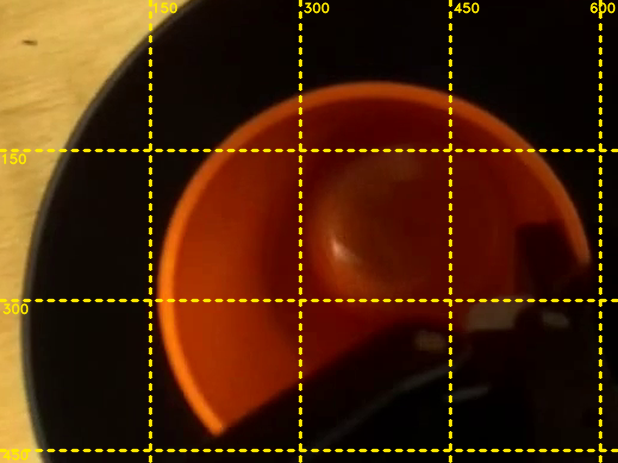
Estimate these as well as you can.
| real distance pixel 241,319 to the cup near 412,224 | 48 millimeters |
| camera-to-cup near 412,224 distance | 209 millimeters |
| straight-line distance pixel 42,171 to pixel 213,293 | 97 millimeters |
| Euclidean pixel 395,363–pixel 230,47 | 97 millimeters |
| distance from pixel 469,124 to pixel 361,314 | 70 millimeters |
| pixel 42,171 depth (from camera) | 257 millimeters |
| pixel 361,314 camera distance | 214 millimeters |
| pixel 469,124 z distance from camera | 159 millimeters |
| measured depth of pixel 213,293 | 183 millimeters |
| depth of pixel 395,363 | 115 millimeters |
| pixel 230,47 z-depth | 188 millimeters |
